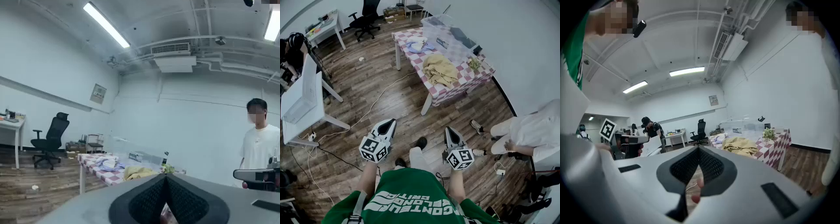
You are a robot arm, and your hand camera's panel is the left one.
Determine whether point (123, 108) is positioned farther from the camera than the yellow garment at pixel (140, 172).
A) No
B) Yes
B) Yes
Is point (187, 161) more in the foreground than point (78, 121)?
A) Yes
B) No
A) Yes
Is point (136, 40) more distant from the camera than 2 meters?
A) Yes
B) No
A) Yes
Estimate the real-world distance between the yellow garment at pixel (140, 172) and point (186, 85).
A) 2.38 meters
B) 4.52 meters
A) 2.38 meters
